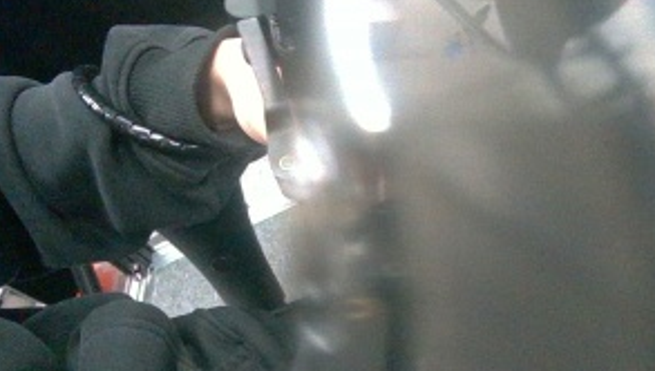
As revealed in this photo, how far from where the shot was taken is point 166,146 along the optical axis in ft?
0.859

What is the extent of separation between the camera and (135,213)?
29.4 cm

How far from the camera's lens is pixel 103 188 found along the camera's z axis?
281 mm

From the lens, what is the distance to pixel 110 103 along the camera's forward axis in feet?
0.893

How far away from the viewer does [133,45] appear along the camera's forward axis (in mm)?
264

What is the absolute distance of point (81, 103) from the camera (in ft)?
0.909

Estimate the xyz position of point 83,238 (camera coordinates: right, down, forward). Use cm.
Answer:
(-15.4, 3.4, 32.4)

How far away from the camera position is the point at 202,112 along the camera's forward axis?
0.253 m

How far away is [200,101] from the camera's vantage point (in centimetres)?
25.0

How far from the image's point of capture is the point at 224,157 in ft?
0.897
